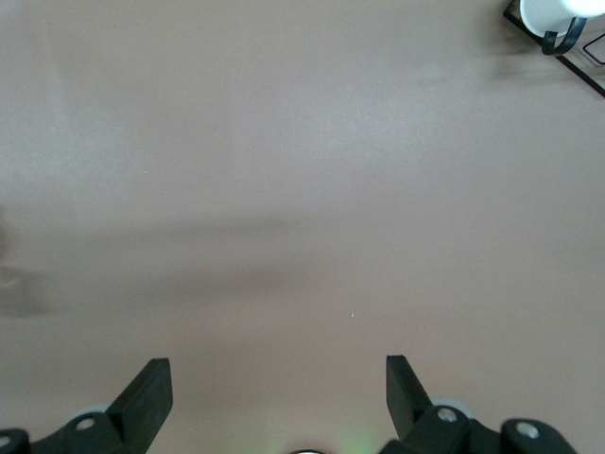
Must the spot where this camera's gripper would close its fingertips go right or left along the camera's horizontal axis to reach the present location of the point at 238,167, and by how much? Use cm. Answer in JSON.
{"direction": "left", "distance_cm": 10.1}

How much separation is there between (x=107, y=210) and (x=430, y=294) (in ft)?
1.930

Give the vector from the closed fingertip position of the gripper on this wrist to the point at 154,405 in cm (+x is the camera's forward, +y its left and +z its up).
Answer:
(-3.2, 4.4, -0.5)

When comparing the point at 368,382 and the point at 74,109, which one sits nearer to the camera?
the point at 74,109

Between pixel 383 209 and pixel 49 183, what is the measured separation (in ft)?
1.895

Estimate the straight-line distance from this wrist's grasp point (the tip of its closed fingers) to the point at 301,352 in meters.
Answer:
0.540

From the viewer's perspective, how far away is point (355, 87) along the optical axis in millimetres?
588

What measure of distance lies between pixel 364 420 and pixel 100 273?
565 millimetres

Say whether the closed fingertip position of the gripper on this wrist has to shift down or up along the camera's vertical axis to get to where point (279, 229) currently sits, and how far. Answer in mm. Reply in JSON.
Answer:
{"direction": "up", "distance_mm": 58}

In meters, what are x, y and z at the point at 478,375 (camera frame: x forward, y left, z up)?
(0.678, -0.325, -0.276)

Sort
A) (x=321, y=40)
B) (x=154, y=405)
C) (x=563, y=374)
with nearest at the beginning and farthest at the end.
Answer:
(x=154, y=405)
(x=321, y=40)
(x=563, y=374)

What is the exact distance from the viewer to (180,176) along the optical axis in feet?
2.037

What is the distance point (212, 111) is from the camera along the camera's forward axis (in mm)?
600

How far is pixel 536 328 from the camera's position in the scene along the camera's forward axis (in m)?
0.658

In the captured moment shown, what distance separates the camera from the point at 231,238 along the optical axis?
0.639m

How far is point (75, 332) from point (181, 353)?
0.669 ft

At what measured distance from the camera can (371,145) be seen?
605 millimetres

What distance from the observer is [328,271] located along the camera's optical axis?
64.7 centimetres

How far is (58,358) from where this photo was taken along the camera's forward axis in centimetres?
69.0

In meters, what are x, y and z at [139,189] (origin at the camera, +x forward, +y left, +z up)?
(0.627, 0.285, 0.067)

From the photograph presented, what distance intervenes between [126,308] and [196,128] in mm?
353

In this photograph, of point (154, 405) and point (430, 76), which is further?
point (430, 76)

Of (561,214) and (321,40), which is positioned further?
(561,214)

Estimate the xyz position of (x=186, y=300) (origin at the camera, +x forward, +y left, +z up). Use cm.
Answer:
(66.3, 21.4, -13.0)

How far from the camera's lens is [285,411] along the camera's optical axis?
0.701 m

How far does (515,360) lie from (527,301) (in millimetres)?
117

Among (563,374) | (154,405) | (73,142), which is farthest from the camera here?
(563,374)
